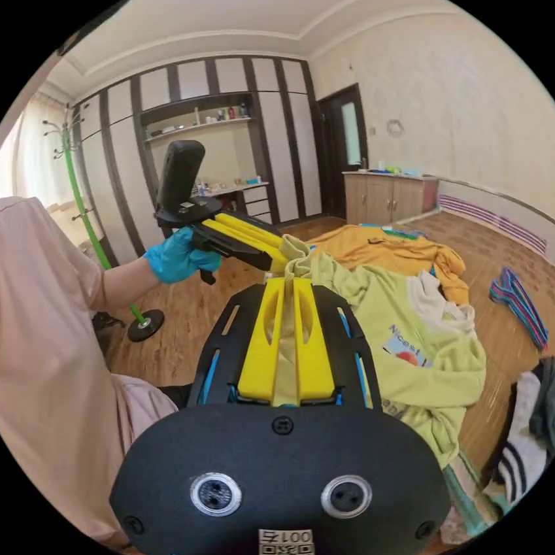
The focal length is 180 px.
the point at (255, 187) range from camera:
301.9 centimeters.
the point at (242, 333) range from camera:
8.0 centimeters.
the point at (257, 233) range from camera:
18.2 centimeters.
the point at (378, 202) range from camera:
207.3 centimeters.
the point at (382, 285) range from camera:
56.9 centimeters.
